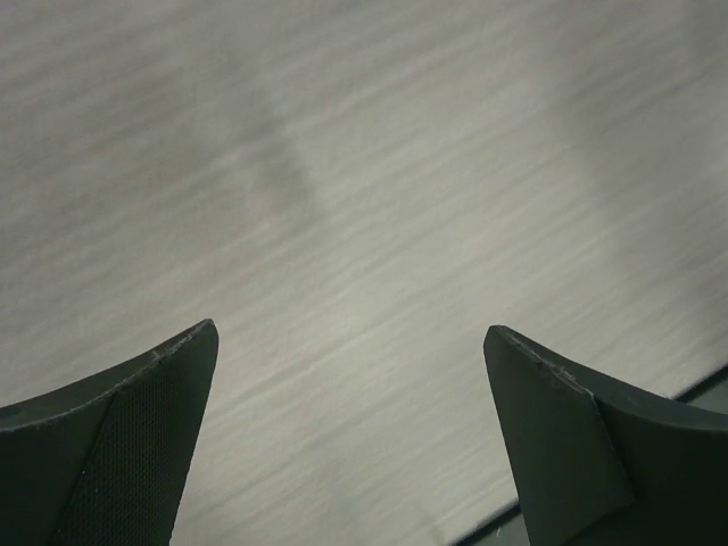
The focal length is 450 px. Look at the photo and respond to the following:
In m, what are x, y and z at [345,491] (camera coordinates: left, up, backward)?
(0.016, -0.176, -0.362)

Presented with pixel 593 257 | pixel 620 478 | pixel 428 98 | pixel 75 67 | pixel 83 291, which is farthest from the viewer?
pixel 593 257

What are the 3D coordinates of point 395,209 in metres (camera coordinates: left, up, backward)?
(-0.021, 0.046, -0.316)

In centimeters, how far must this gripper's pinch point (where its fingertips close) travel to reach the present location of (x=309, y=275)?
16.7

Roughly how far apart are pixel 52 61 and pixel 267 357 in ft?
0.711

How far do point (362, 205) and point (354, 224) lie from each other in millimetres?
14

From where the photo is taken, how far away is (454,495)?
39.4 centimetres

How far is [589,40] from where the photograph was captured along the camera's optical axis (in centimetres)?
32.6

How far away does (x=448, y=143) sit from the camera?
0.315 meters

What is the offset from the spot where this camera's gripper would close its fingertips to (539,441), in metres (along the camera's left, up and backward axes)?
(-0.045, -0.022, 0.043)

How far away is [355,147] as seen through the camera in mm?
299

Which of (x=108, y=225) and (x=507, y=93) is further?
(x=507, y=93)

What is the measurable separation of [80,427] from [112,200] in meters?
0.230

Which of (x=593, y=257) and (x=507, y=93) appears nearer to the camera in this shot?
(x=507, y=93)

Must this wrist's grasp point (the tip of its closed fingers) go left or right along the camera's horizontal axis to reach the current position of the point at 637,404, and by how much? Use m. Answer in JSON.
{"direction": "right", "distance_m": 0.052}

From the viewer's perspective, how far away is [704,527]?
61 mm

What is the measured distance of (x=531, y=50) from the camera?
316mm

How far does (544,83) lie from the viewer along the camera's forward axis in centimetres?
32.4

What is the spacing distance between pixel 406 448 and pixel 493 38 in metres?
0.318

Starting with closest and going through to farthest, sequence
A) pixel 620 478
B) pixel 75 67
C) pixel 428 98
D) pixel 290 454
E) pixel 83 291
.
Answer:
1. pixel 620 478
2. pixel 75 67
3. pixel 83 291
4. pixel 428 98
5. pixel 290 454

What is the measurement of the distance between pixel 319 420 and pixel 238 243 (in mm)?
147

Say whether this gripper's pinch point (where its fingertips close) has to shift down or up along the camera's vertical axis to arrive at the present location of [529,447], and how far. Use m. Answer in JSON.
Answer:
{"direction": "down", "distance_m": 0.026}

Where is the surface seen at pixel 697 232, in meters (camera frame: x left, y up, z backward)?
(-0.300, 0.039, -0.398)

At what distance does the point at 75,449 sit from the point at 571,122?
36.5 centimetres

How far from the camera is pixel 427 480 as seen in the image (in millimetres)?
382

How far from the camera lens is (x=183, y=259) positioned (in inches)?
11.26

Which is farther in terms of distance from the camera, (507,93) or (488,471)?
(488,471)
